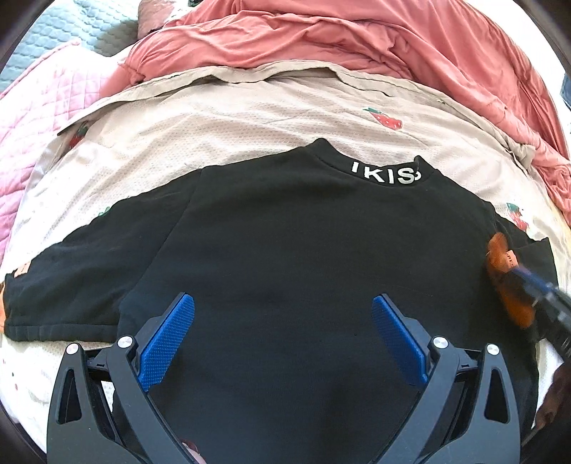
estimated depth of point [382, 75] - 33.5 cm
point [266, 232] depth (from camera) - 16.4 cm
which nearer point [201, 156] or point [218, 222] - point [218, 222]
